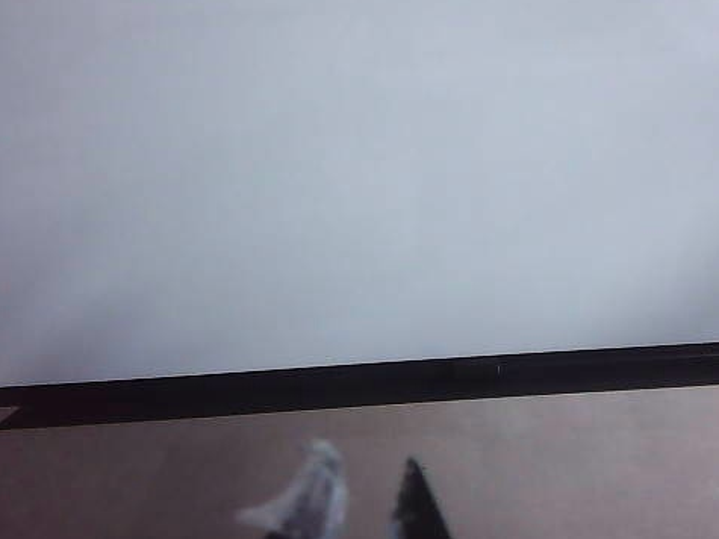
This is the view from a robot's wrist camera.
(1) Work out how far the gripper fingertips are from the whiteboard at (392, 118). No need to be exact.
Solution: Distance is 31 centimetres.
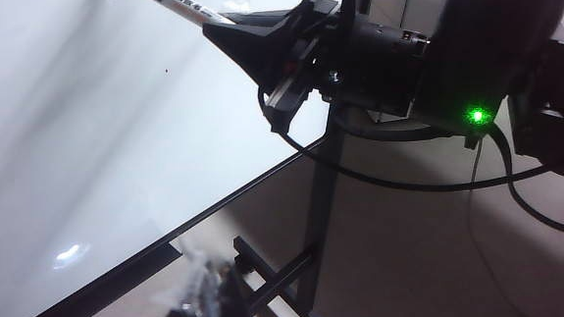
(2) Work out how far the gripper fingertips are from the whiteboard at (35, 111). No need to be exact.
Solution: Distance is 33 centimetres.
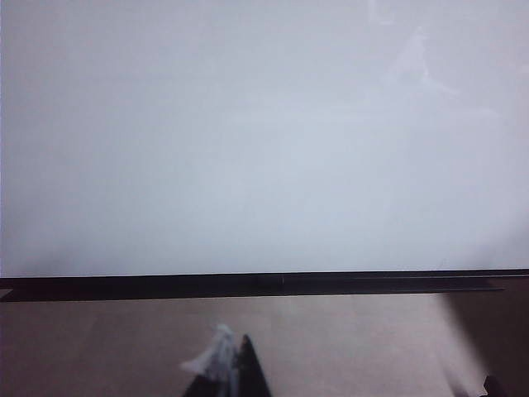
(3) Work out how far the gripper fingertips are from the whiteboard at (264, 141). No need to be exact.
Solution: Distance is 31 centimetres.
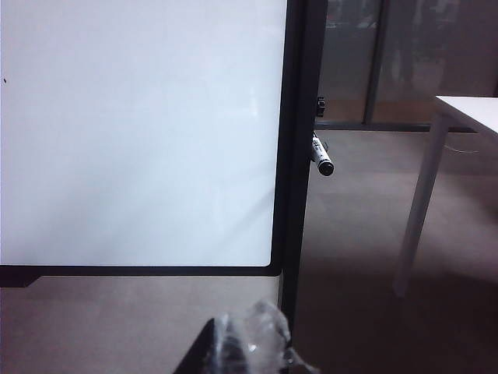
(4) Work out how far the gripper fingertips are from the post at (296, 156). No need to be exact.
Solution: Distance is 32 centimetres.
